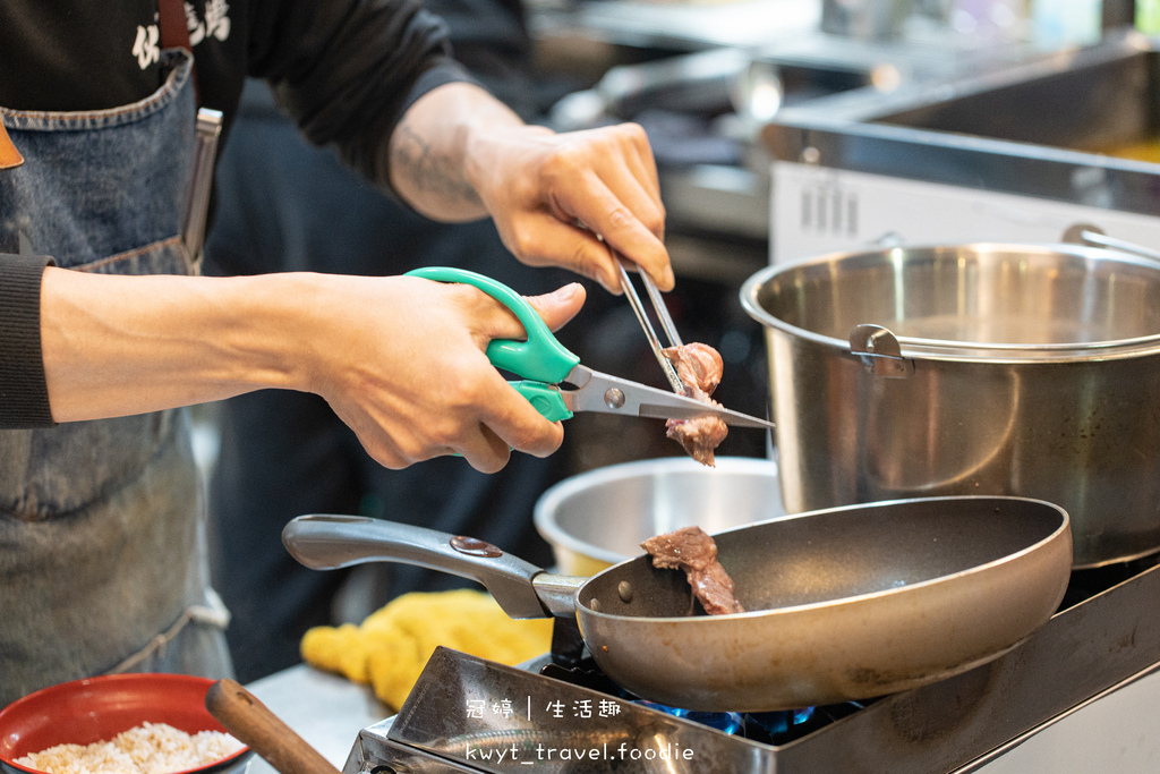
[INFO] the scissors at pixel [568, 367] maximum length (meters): 0.20
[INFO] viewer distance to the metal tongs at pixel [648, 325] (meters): 1.02
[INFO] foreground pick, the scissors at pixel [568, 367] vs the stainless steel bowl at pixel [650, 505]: scissors
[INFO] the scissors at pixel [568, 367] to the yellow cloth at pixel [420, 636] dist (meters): 0.29
